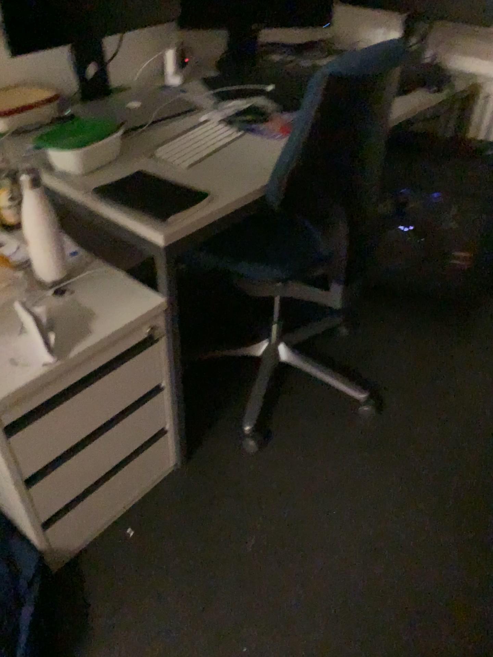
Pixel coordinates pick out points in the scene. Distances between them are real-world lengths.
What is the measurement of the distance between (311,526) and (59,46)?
4.92ft

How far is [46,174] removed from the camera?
125 cm

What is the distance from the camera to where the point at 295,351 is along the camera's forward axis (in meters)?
1.89

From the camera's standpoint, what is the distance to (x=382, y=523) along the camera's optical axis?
1.45 m

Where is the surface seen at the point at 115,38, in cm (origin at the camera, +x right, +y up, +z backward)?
(-41, 89, -174)

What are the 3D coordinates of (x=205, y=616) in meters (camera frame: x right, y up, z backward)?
(-0.09, -0.67, -1.26)

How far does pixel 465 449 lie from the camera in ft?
5.39

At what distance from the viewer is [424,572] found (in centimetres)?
135

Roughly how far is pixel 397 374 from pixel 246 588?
0.89 meters

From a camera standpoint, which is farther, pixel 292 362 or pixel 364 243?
pixel 292 362

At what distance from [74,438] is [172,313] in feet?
1.13

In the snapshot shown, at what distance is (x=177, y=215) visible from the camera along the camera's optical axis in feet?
3.68

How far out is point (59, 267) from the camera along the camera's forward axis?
3.79 feet

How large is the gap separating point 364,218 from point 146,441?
780 mm

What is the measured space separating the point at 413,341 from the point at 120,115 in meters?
1.26

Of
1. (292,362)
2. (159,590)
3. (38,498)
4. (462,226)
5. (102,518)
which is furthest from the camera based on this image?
(462,226)

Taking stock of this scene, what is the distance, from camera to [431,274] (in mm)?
2203

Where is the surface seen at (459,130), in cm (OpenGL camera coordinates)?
(83, 74, -212)

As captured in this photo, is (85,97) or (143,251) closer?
(143,251)

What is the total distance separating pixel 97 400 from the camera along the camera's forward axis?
1.17 meters

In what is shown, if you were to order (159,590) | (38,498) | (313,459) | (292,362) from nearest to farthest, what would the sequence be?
(38,498) < (159,590) < (313,459) < (292,362)

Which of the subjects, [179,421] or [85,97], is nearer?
[179,421]

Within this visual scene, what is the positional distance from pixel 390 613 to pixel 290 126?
48.1 inches
